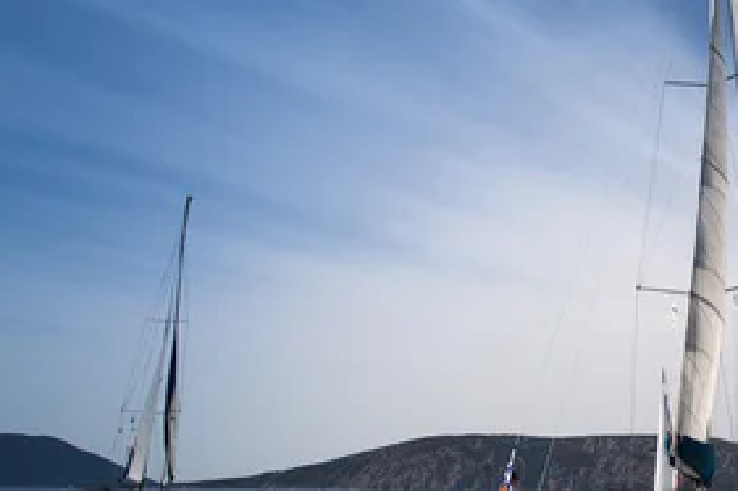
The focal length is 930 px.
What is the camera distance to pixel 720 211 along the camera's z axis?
23534mm

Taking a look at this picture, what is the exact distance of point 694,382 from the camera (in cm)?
2304

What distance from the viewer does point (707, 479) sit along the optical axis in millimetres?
22780

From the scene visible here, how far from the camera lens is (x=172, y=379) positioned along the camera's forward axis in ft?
179

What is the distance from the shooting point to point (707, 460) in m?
22.8

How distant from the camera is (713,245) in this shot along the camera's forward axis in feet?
76.9

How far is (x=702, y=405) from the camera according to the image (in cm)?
2298

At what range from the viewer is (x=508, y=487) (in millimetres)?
18532

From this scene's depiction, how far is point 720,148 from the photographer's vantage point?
938 inches
